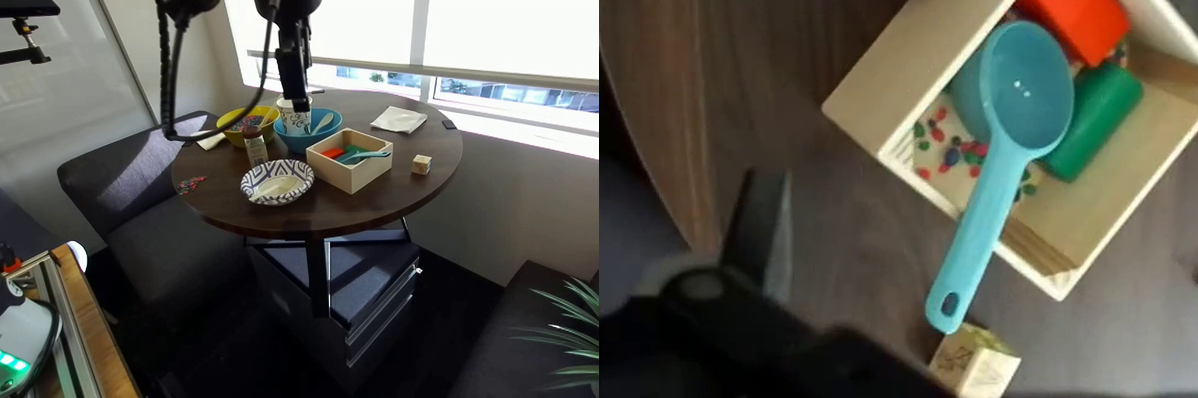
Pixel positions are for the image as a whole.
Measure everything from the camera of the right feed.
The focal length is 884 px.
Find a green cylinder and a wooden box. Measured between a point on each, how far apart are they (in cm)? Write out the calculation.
Green cylinder: pixel (1097, 122), depth ≈ 43.1 cm
Wooden box: pixel (912, 47), depth ≈ 37.4 cm
Gap across the image ≈ 9.9 cm
Depth gap = 43.1 - 37.4 = 5.7 cm
Total distance = √(gap across the image² + depth gap²) = √(9.9² + 5.7²) = 11.4 cm
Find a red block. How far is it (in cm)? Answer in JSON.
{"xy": [1076, 5], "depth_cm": 39.7}
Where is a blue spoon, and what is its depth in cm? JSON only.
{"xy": [978, 227], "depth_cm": 37.1}
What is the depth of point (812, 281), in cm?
42.8
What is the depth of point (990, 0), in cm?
35.4
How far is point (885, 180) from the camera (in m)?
0.428
